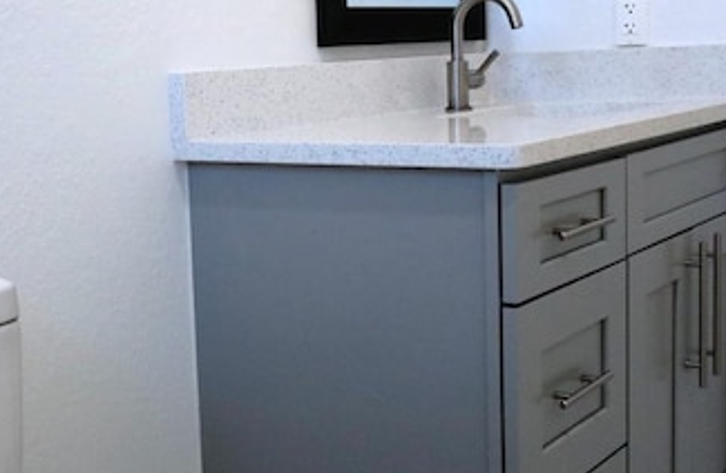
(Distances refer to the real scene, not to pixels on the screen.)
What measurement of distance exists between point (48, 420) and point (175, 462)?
28cm

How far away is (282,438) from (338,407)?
111 mm

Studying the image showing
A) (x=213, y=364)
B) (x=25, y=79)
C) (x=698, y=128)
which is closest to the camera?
(x=25, y=79)

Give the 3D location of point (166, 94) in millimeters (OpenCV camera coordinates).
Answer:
(-281, -203, 1751)

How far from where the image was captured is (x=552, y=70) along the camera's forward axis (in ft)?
8.07

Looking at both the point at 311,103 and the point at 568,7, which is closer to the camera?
the point at 311,103

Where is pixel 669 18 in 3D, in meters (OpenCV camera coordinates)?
(0.56, -0.40, 2.35)

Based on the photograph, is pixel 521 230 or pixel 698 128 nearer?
pixel 521 230

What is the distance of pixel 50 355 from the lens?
1570 millimetres

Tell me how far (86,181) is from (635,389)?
2.84 ft

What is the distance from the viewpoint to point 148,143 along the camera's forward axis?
5.66ft

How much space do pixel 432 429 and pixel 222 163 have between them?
475 mm

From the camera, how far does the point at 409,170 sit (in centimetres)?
157

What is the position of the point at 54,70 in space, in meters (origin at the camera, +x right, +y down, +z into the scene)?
(-0.39, -0.21, 1.55)

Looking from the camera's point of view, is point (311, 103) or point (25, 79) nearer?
point (25, 79)

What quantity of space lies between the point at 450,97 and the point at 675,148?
17.2 inches

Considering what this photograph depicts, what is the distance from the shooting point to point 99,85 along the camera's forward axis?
1624mm

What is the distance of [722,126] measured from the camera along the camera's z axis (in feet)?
7.31

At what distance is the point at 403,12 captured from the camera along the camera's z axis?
2.23m

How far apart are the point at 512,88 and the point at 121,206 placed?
1.07 m

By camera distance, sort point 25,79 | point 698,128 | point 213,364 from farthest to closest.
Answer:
point 698,128 → point 213,364 → point 25,79

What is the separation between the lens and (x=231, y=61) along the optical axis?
187cm

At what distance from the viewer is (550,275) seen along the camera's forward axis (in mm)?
1600
